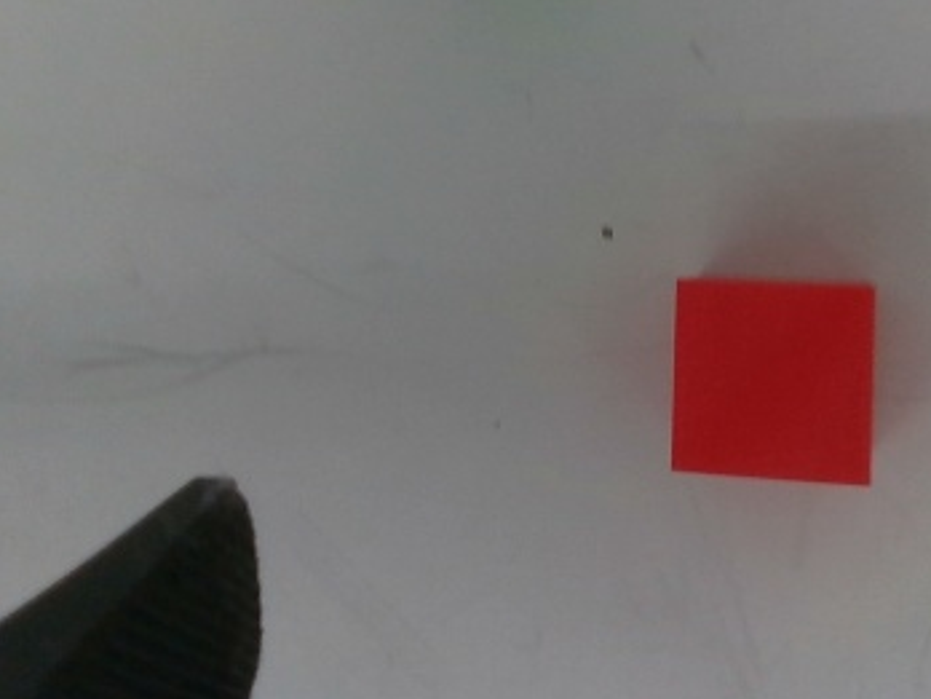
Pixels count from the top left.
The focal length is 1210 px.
axial distance tip to the red cube	170 mm
the red cube left/right of gripper	right
